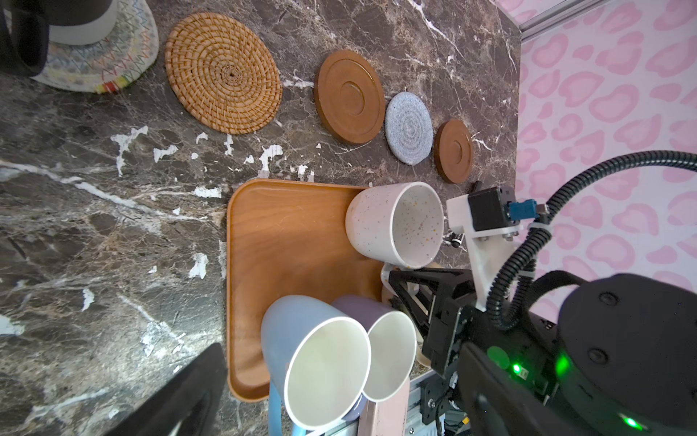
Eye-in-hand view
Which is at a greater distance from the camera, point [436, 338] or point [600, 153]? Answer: point [600, 153]
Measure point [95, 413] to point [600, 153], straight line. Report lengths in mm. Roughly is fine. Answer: 908
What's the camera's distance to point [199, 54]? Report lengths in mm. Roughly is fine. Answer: 228
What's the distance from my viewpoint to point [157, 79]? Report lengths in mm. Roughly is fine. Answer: 215
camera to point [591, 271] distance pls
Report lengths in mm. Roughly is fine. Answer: 558
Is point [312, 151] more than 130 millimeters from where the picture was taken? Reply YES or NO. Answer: YES.
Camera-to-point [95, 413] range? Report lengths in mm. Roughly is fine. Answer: 199
